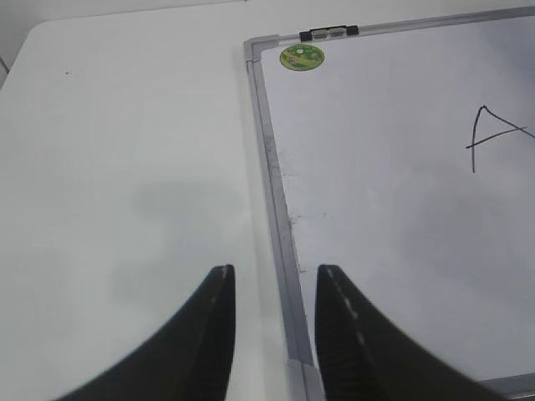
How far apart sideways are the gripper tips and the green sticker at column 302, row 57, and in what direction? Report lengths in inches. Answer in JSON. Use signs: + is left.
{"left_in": -1.5}
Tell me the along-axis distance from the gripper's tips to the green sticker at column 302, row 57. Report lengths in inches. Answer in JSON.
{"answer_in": 17.3}
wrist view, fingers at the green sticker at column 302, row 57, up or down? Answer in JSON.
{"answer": "up"}
